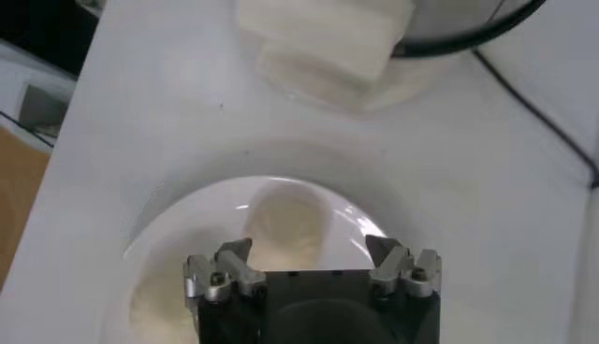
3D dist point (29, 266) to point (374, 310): 0.365 m
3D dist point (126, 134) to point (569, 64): 0.517 m
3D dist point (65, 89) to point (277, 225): 0.842 m
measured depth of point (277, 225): 0.308 m
